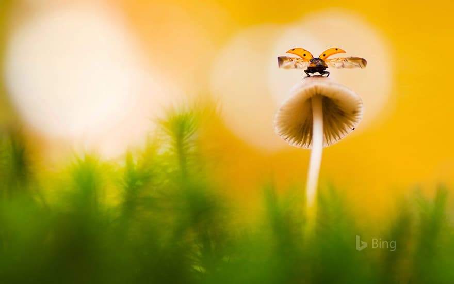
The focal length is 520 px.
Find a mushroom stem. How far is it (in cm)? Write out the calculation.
Location: (315, 152)
Opposite edges: (310, 214), (319, 95)
Apparent size = √((319 - 310)² + (214 - 95)²) = 119 px
True size ≈ 2.2 cm
Depth = focal length · true size / apparent size = 520 · 2.2 / 119 = 9.6 cm
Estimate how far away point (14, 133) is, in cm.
8.0
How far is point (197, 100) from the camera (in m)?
0.077
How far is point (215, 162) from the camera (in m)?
0.075
